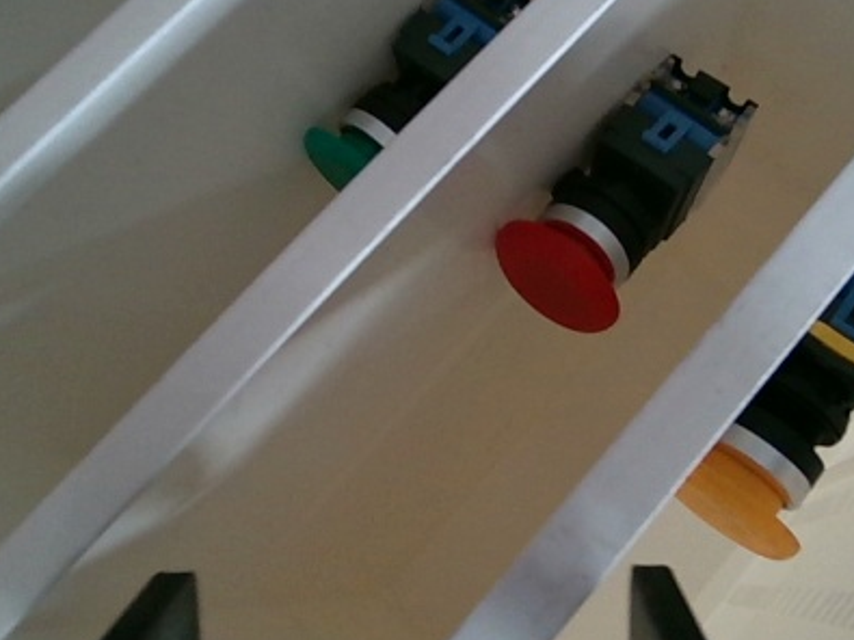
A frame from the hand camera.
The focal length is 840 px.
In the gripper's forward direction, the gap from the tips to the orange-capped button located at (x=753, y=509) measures 43 millimeters.
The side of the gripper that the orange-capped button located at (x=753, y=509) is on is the right.
